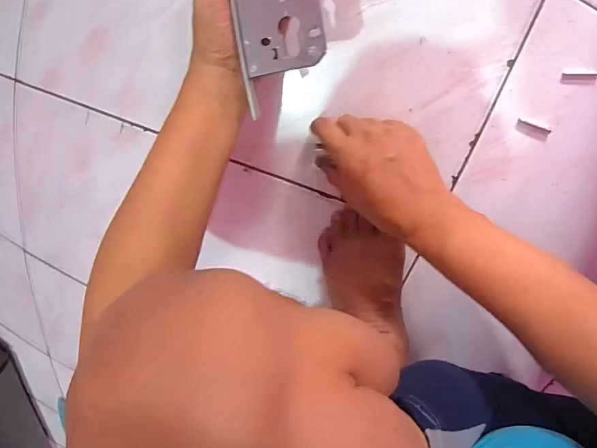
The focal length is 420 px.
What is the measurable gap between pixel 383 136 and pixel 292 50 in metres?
0.108

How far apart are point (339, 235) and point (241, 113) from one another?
7.16 inches

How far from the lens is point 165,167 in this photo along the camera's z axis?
312 millimetres

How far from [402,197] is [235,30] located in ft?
0.622

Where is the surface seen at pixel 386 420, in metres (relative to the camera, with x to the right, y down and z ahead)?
(0.037, 0.091, 0.176)

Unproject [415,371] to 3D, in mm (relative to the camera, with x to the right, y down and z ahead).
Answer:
(108, 143, 375)

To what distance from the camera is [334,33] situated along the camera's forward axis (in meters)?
0.368

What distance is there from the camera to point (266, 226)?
1.637ft

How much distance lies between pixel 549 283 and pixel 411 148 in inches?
6.40

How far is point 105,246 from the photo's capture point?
1.059 feet

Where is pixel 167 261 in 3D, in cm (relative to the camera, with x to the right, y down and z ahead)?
(-10.4, 2.9, 31.9)

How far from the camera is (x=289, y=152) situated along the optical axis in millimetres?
446

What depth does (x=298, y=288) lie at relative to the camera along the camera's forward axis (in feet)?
1.725

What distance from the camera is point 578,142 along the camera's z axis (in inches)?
14.14

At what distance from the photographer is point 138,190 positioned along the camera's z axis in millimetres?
316

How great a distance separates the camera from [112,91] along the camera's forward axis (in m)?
0.450
